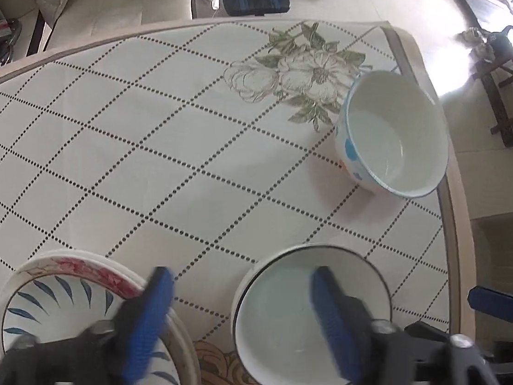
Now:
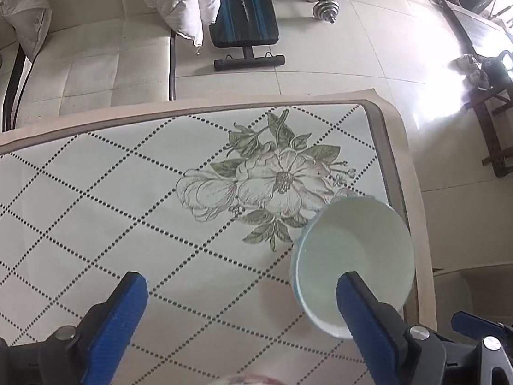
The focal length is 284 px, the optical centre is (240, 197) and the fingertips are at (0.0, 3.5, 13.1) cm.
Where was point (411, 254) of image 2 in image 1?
[444, 137]
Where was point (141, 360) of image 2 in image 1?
[186, 246]
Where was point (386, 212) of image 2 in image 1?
[415, 94]
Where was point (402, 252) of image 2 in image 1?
[433, 136]
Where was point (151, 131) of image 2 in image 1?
[199, 32]
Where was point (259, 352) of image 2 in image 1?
[310, 233]
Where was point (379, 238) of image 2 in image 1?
[410, 123]
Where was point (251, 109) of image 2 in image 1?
[286, 21]
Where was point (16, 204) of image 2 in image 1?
[56, 103]
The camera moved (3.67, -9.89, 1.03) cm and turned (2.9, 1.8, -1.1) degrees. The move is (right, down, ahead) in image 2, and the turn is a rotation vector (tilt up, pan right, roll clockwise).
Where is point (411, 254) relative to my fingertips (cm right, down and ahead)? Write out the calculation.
Same point in image 1: (444, 137)
Lens distortion: too large to triangulate
Depth by eye: about 20.9 cm
Right of the camera: about 14.8 cm
Down from the camera: about 4.9 cm
From the fingertips = (right, down, depth) - fingertips = (14.8, 4.9, 20.9) - (0.0, 3.5, 13.1) = (14.8, 1.4, 7.8) cm
Between the fingers? no
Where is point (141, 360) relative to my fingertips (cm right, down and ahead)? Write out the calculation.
Same point in image 1: (186, 246)
Lens distortion: too large to triangulate
Depth by eye: about 22.4 cm
Right of the camera: about -9.3 cm
Down from the camera: about 15.4 cm
From the fingertips = (right, down, depth) - fingertips = (-9.3, 15.4, 22.4) - (0.0, 3.5, 13.1) = (-9.3, 11.9, 9.3) cm
Between the fingers? no
